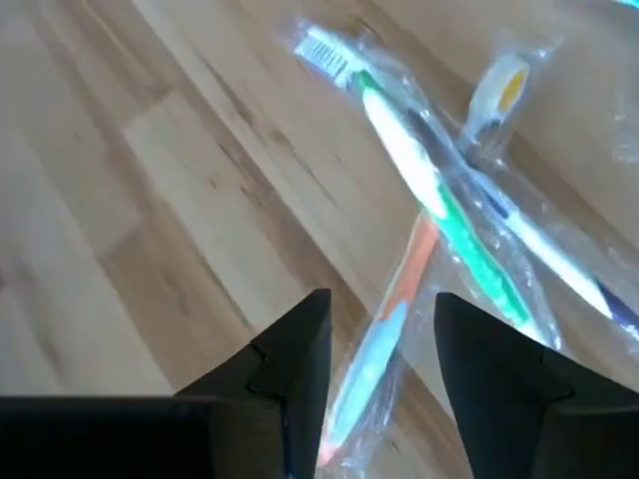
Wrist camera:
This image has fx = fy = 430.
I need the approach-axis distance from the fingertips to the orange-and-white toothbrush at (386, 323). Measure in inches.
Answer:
2.3 in
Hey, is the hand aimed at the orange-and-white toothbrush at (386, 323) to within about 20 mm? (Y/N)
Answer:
N
